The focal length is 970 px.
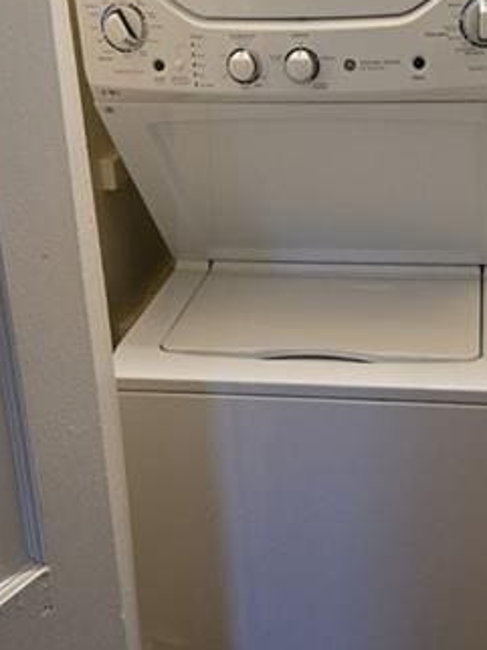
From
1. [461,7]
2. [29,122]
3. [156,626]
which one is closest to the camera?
[29,122]

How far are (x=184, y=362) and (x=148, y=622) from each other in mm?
464

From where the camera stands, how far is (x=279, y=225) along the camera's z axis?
1.66 metres

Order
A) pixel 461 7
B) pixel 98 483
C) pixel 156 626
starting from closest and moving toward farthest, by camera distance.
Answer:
pixel 98 483 → pixel 461 7 → pixel 156 626

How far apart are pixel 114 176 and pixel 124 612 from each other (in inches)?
34.5

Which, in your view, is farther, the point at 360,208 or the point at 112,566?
the point at 360,208

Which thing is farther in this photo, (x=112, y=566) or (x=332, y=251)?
(x=332, y=251)

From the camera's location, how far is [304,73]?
139 cm

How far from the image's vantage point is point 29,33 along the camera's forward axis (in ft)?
2.77

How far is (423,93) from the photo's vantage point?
1.39 meters

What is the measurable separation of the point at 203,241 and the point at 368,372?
490 millimetres

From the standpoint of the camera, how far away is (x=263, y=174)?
1.58 metres

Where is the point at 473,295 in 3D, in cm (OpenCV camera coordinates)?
(38, -5, 158)

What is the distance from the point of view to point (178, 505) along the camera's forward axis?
1.48 meters

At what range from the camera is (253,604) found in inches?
59.8

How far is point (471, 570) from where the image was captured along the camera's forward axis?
1.41 meters

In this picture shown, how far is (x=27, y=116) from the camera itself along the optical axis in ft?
2.80

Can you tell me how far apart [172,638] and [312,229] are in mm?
712

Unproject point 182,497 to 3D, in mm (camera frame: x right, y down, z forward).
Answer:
(-88, 258, 1476)

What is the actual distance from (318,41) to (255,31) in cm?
9

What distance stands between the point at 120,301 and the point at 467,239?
2.19 feet

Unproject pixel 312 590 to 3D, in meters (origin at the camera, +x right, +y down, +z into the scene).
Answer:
(0.11, 0.40, 1.49)

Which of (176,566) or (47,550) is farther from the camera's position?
(176,566)
